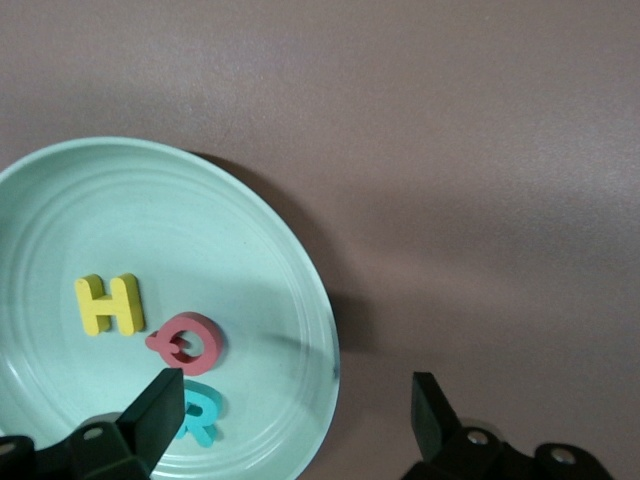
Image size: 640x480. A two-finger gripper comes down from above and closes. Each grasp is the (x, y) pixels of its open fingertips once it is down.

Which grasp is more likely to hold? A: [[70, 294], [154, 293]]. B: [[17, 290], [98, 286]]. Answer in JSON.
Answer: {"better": "A", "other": "finger_hits_object"}

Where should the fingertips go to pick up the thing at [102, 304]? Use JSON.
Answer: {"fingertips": [[70, 304], [157, 301]]}

